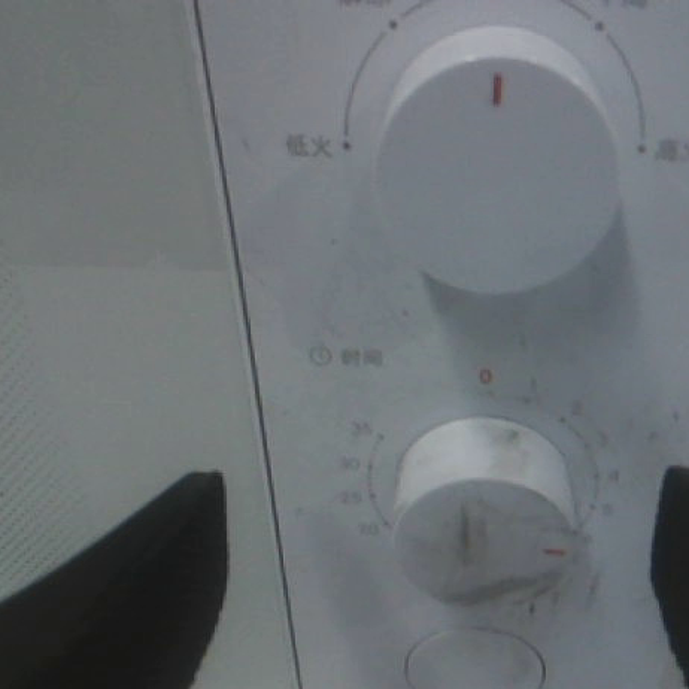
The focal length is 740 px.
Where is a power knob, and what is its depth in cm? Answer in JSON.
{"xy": [497, 179], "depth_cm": 10.8}
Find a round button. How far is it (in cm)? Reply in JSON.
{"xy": [472, 671], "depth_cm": 19.1}
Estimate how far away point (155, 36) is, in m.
0.12
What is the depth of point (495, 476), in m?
0.14
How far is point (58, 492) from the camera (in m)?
0.17
